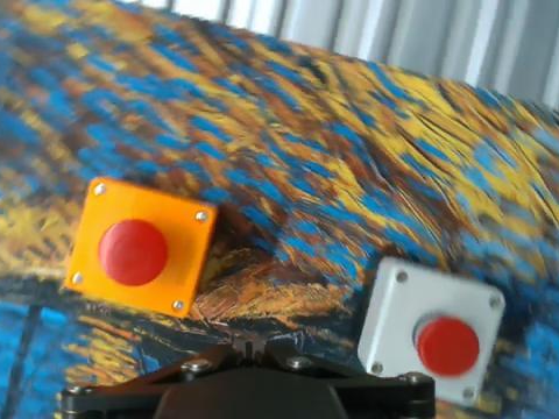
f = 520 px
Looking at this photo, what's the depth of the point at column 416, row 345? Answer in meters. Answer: 0.306 meters.
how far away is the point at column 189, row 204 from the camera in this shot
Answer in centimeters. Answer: 32.2 centimeters.
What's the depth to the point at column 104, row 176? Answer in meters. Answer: 0.380 meters.
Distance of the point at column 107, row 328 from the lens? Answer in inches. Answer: 15.3 inches.
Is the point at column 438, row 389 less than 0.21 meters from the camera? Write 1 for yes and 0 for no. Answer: 0
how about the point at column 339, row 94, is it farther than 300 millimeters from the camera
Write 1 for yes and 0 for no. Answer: 1
